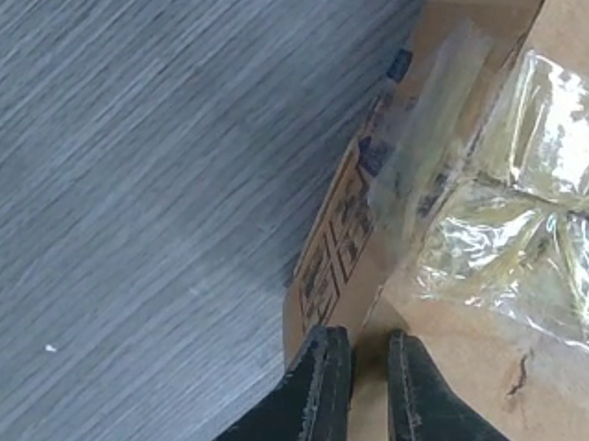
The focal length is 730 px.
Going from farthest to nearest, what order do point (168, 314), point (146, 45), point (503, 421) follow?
1. point (168, 314)
2. point (146, 45)
3. point (503, 421)

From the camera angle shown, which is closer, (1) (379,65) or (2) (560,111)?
(2) (560,111)

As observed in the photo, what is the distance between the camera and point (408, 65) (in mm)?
191

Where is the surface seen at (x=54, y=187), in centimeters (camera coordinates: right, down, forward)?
(-7.0, -1.0, 22.4)

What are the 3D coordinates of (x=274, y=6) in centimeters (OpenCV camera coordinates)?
(-0.5, -6.1, 21.1)

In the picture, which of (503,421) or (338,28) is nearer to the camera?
(503,421)

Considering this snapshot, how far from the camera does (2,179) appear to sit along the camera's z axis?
0.731ft

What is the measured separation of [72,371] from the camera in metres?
0.242

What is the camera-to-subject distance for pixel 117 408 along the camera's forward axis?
247mm

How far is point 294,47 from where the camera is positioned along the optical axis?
0.705 feet

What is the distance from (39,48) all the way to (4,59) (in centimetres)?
1.0

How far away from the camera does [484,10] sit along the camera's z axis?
154mm

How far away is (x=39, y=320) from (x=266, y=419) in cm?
16.3

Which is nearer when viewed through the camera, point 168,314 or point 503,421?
point 503,421

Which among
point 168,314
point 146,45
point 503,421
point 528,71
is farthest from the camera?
point 168,314

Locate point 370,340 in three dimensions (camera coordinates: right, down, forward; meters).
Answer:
(0.015, 0.024, 0.143)

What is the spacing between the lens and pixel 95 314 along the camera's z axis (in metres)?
0.237

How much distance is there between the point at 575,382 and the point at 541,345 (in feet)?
0.043

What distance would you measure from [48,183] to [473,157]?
140 millimetres

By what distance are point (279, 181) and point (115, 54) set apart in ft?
0.193

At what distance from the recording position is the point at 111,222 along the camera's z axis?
0.749 feet

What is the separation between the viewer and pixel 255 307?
0.239m

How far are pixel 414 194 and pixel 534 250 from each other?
2.6cm
